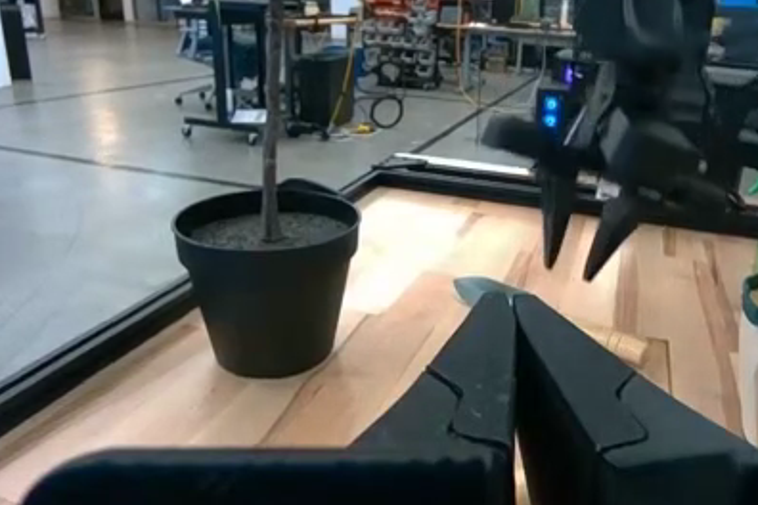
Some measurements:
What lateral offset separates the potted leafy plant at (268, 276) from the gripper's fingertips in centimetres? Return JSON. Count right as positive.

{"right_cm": -12.8}

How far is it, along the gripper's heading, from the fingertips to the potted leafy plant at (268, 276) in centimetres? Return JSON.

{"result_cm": 25.5}

